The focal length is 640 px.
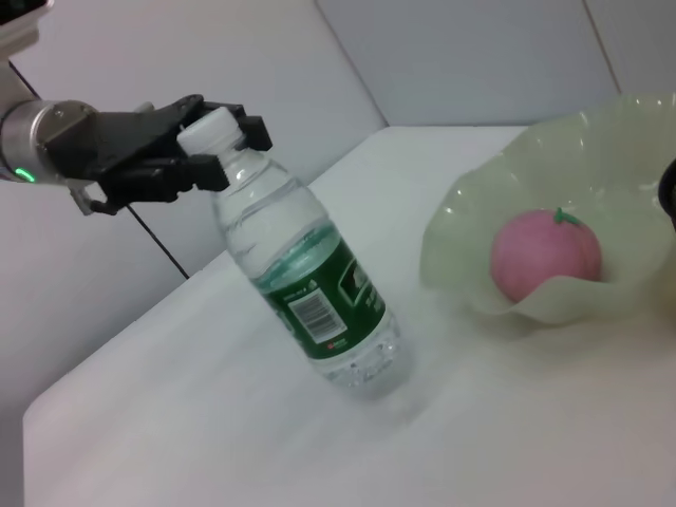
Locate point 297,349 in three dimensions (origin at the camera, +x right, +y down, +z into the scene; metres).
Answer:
(-0.040, 0.080, 0.543)

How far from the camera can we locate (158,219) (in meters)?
0.838

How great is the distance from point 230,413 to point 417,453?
0.197 meters

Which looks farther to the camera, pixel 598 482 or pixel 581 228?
pixel 581 228

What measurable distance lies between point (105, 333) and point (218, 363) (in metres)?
0.310

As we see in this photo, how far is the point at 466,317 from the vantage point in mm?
454

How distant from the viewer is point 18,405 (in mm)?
814

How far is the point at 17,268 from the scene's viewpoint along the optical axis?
78.0 centimetres

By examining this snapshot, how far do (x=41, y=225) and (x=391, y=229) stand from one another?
440mm

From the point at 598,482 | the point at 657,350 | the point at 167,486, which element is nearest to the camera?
the point at 598,482

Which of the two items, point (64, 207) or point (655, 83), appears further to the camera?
point (64, 207)

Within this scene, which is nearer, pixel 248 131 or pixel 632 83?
pixel 248 131

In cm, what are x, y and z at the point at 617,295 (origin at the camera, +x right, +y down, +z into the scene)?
(14.0, 2.1, 33.0)

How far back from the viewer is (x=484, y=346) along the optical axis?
1.373 ft

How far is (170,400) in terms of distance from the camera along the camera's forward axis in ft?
1.929

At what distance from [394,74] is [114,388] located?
19.23 inches

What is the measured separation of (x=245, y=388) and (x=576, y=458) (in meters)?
0.295

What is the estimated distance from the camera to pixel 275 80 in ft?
2.751

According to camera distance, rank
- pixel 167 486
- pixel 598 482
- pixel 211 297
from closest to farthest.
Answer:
pixel 598 482 < pixel 167 486 < pixel 211 297

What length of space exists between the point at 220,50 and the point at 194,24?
0.041 m

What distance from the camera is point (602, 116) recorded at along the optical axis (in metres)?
0.470

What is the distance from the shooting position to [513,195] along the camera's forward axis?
0.490 m

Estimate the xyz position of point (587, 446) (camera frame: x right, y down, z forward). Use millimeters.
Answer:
(120, 95, 319)
